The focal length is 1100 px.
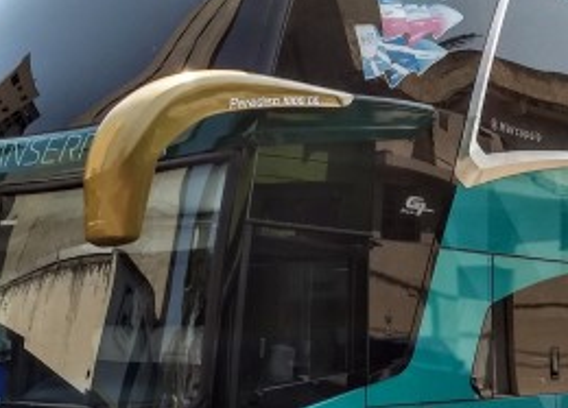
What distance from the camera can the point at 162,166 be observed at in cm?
529

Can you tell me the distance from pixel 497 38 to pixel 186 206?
280cm

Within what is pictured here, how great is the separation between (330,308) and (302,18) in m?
1.49

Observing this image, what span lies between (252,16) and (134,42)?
2.04 feet

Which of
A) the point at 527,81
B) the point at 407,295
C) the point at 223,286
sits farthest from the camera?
the point at 527,81

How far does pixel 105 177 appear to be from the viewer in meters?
4.24

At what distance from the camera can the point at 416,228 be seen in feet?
20.4

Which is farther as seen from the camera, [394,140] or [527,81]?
[527,81]

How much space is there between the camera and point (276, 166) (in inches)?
213

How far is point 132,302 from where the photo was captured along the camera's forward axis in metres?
5.13

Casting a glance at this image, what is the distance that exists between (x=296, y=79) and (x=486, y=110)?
1721 mm

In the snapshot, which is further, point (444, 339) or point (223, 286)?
point (444, 339)

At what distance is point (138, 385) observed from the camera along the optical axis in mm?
5017

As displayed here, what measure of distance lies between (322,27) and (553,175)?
2.37 m

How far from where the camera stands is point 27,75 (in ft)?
19.6

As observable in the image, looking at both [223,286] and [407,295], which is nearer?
[223,286]

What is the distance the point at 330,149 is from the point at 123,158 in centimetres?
170

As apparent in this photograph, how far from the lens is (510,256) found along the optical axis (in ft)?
22.9

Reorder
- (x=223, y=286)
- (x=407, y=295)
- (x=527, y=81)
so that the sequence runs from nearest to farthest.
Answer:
1. (x=223, y=286)
2. (x=407, y=295)
3. (x=527, y=81)

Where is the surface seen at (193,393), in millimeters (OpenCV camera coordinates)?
(-407, 856, 4965)

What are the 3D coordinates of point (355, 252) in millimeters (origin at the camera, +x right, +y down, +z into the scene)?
(377, 255, 5829)

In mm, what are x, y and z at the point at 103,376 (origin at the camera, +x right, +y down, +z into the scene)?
(-820, 789, 5062)

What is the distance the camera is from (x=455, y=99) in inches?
261
